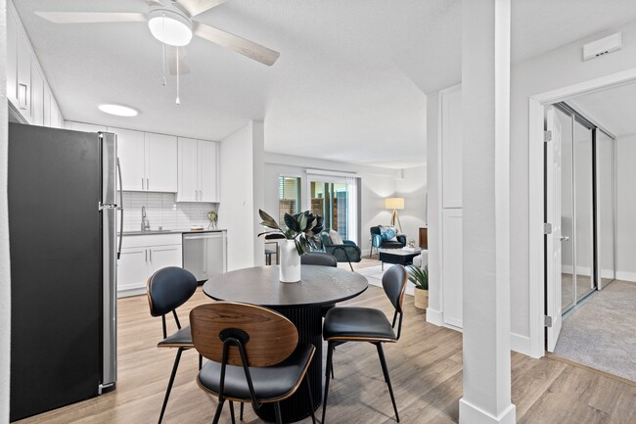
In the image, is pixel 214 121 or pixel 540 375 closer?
pixel 540 375

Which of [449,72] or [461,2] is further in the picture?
[449,72]

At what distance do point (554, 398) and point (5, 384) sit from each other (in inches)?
104

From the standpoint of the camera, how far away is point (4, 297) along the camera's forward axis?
1.65ft

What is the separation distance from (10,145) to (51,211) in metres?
0.43

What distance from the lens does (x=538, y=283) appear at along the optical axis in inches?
95.7

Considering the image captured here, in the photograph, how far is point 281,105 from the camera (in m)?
3.61

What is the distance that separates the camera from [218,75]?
2.84 metres

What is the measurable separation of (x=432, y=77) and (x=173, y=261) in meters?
4.25

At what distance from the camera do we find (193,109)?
371 cm

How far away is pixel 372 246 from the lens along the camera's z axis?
26.6 ft

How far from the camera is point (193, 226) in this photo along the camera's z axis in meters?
5.32

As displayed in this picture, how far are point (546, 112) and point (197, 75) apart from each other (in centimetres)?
311

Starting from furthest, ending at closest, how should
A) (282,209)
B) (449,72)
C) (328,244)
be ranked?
1. (282,209)
2. (328,244)
3. (449,72)

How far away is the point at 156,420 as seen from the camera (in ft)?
5.72

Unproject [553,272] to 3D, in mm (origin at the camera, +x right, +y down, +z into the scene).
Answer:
(2025, 522, 2570)

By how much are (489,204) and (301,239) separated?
1.07 metres

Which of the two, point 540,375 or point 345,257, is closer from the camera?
point 540,375

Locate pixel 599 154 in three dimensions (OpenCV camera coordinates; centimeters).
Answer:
(443, -91, 470)

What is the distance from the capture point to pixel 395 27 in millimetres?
2100

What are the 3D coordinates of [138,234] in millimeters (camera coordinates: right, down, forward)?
(-2571, 322, 4277)

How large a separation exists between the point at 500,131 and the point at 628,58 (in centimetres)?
128

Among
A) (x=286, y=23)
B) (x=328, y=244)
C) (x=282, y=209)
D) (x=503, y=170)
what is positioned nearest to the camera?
(x=503, y=170)
